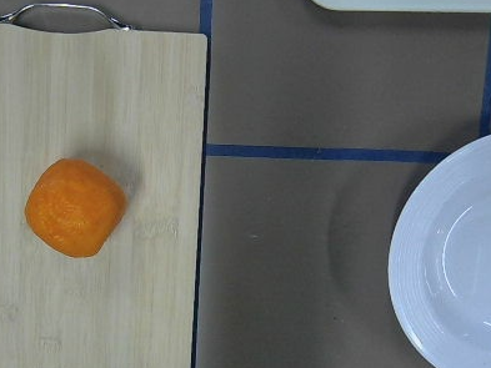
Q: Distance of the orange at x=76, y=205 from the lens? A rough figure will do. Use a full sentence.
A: Seen from the camera, the orange at x=76, y=205 lies at a depth of 428 millimeters.
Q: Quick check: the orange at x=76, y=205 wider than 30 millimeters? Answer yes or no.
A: Yes.
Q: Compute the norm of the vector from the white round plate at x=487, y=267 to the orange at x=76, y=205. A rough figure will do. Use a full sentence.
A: Taking depth into account, the white round plate at x=487, y=267 and the orange at x=76, y=205 are 356 millimeters apart.
